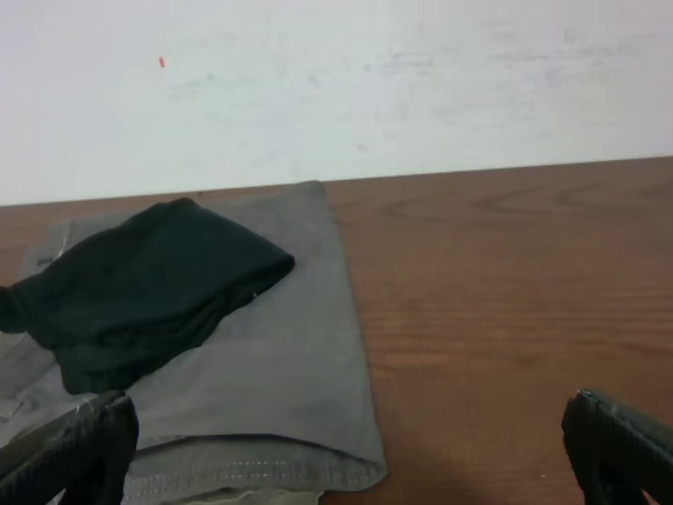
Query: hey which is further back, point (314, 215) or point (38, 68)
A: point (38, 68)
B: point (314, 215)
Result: A
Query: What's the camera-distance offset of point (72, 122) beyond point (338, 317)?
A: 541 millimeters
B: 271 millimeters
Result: B
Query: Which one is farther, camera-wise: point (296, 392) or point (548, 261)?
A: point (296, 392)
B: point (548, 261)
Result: B
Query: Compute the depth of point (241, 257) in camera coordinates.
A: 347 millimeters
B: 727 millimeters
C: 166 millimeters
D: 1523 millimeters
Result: A
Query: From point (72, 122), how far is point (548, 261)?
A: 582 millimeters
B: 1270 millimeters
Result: A
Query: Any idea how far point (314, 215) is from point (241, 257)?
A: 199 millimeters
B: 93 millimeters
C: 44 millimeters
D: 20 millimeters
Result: B
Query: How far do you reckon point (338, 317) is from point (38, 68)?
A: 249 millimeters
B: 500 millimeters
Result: B
